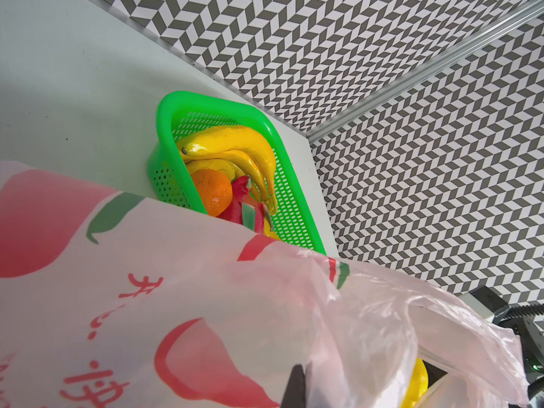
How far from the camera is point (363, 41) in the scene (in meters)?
0.608

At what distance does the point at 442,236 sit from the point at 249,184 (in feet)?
2.001

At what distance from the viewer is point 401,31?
60.6cm

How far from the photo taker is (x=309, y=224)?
0.496 meters

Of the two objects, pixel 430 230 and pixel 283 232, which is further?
pixel 430 230

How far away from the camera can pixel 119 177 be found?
1.143ft

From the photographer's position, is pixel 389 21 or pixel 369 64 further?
pixel 369 64

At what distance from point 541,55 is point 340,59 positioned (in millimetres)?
487

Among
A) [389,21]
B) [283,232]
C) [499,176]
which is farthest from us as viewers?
[499,176]

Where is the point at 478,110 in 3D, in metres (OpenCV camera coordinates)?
(0.558, -0.238, 0.663)

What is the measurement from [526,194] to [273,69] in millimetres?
691

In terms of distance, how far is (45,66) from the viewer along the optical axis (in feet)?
1.097

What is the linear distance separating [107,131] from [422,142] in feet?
2.504

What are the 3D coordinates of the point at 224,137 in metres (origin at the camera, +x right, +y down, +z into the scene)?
(-0.062, -0.083, 0.372)

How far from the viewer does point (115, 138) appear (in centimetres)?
36.5

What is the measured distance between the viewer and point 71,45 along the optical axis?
14.52 inches

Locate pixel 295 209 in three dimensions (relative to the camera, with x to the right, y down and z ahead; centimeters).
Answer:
(5.1, 1.4, 50.4)

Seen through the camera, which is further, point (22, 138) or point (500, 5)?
point (500, 5)

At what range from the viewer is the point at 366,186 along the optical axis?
0.829 metres

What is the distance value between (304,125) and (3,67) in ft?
2.293

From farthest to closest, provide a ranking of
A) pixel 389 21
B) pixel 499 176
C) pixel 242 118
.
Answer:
pixel 499 176 → pixel 389 21 → pixel 242 118

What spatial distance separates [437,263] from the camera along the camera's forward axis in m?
0.696

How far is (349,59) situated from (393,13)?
0.122m
